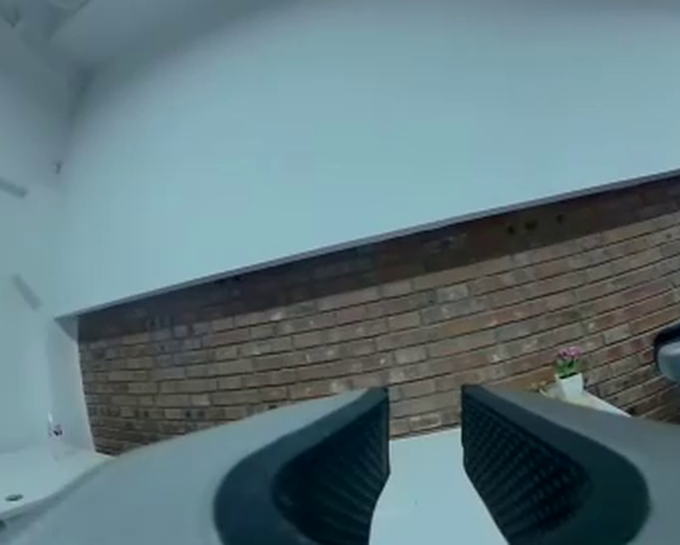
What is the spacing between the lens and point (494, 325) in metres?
0.915

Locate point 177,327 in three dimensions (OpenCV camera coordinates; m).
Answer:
(-0.712, 0.243, 1.314)

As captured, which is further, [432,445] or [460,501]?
[432,445]

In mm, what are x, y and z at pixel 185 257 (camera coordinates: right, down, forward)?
(-595, -50, 1160)

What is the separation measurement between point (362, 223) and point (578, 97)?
0.915 meters

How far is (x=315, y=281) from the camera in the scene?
1133 mm

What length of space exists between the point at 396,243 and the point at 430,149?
34.9 cm

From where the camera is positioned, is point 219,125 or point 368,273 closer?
point 368,273

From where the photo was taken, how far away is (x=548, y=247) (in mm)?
881

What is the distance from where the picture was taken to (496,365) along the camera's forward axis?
0.896m

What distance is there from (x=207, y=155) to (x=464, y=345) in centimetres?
123.2

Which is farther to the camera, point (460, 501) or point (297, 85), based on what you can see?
point (297, 85)

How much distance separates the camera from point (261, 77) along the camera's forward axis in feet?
3.879

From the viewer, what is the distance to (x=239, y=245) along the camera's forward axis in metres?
1.087

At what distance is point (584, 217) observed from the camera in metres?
0.845

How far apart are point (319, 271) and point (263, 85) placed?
82.4 centimetres

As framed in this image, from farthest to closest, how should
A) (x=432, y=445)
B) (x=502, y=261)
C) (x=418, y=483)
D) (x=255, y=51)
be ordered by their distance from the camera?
(x=255, y=51)
(x=502, y=261)
(x=432, y=445)
(x=418, y=483)

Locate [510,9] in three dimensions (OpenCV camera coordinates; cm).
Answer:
(65.2, -111.5, 85.8)

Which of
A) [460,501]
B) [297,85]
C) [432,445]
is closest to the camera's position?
[460,501]

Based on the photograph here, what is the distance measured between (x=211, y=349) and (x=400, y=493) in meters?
0.913

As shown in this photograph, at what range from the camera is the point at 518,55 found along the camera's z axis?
836mm

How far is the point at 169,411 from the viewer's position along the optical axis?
1281 millimetres

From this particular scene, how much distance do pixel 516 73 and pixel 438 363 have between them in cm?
109.2
